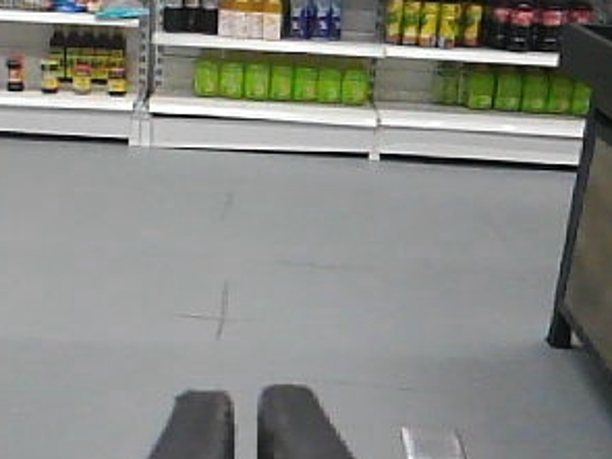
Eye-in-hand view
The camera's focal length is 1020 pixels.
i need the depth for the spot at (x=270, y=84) Around 4.053 metres.
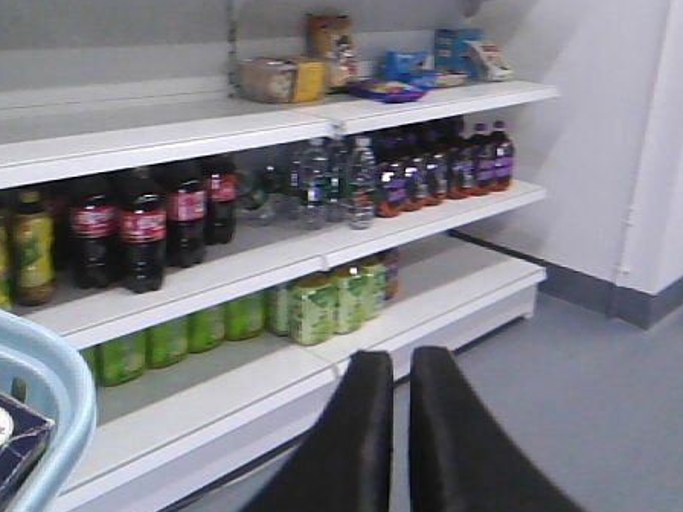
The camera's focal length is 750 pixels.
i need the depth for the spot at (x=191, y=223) Around 1.495 metres.
